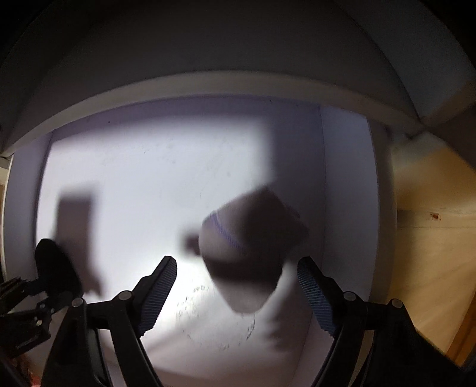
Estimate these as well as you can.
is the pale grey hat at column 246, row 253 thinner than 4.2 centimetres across No
